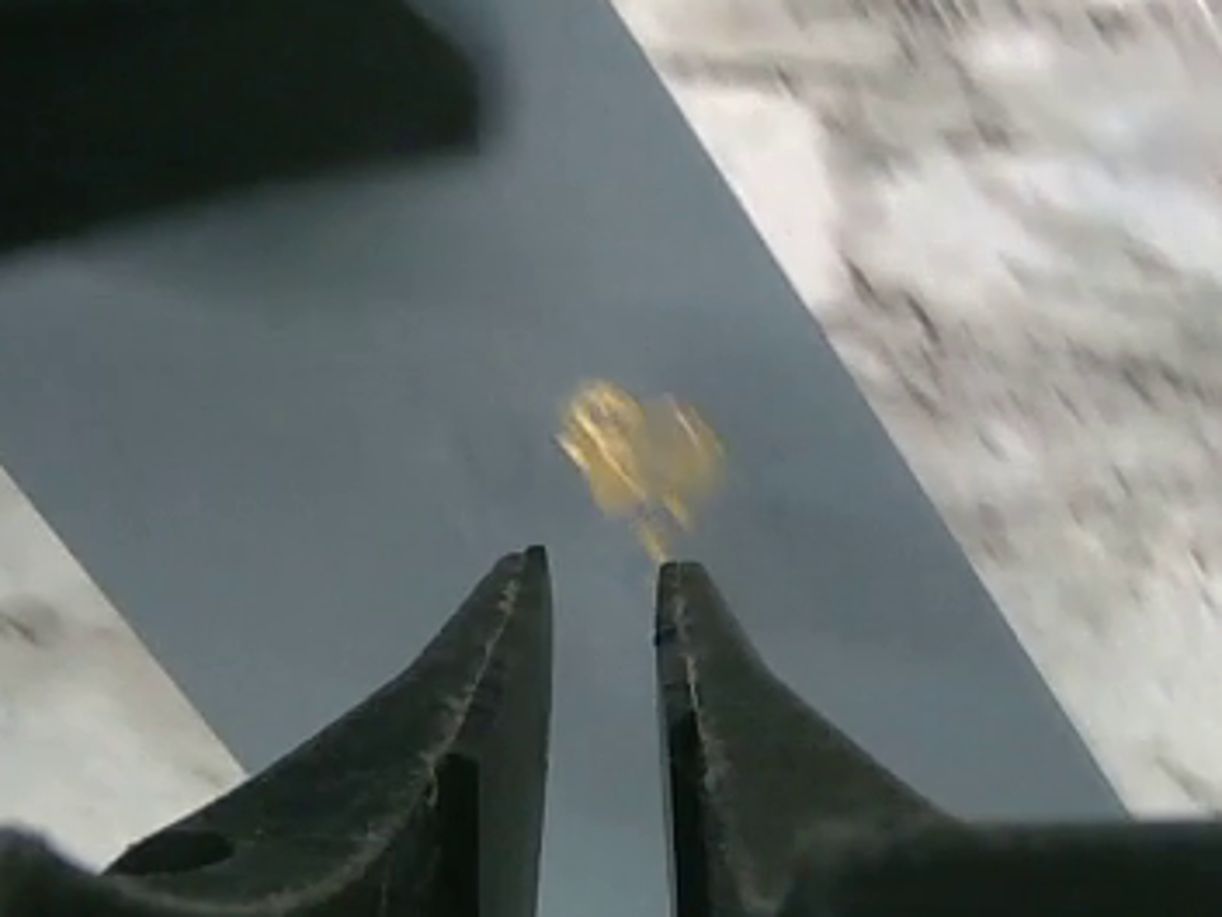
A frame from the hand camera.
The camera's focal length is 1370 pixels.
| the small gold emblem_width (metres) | 0.02 |
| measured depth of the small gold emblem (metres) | 0.19 |
